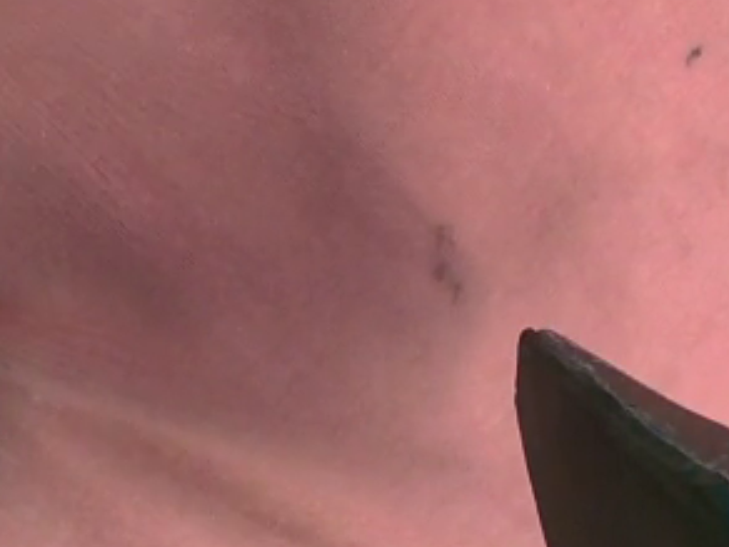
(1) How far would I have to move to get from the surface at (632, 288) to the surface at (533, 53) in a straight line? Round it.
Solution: 0.05 m.
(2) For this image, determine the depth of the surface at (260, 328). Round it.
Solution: 0.16 m.
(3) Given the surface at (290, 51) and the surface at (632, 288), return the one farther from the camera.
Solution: The surface at (632, 288).
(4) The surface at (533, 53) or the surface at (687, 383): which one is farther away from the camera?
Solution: The surface at (687, 383).
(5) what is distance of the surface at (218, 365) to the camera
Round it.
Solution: 0.16 m.
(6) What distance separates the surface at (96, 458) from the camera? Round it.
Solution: 0.16 m.
